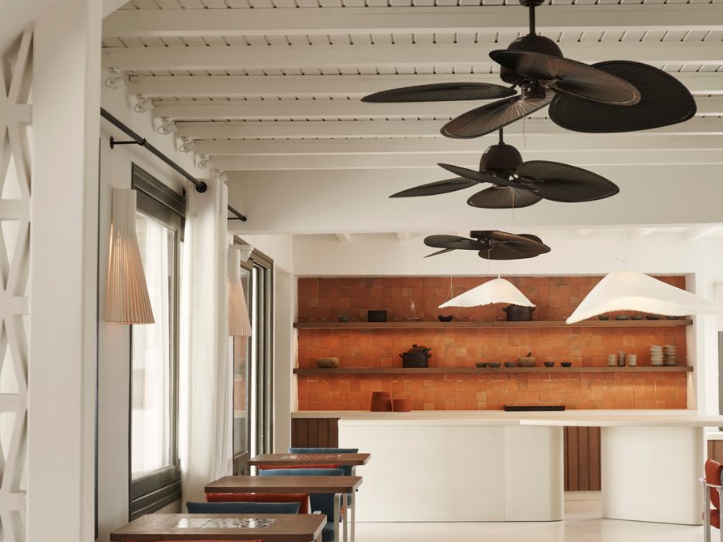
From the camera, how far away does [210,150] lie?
6970 mm

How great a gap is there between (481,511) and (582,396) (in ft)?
9.57

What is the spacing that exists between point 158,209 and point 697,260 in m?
7.17

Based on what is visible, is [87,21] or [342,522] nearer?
[87,21]

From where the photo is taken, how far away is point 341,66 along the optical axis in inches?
198

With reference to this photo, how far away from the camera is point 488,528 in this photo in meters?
9.51

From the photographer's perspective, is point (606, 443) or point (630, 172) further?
point (606, 443)

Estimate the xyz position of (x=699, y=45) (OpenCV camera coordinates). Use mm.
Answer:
(1620, -1081, 4976)

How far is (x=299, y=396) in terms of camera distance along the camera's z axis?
41.2 feet

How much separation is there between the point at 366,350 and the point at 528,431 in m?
3.05

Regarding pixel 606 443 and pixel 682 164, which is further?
pixel 606 443

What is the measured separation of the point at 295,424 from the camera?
36.9ft

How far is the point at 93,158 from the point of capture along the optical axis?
233cm

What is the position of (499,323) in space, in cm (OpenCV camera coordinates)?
(160, 61, 1201)

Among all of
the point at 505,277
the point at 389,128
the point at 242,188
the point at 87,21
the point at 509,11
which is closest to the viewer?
the point at 87,21

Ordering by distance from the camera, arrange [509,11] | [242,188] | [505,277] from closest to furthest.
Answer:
[509,11], [242,188], [505,277]

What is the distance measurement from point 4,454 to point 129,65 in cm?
293

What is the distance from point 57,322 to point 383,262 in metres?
9.67

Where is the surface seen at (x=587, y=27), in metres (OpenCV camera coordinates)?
(0.97, -1.04, 4.46)

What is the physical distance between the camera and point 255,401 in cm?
947

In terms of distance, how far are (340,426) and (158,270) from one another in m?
3.81

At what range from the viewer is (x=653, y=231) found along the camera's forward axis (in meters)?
10.8

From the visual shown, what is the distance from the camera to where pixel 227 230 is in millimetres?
7422
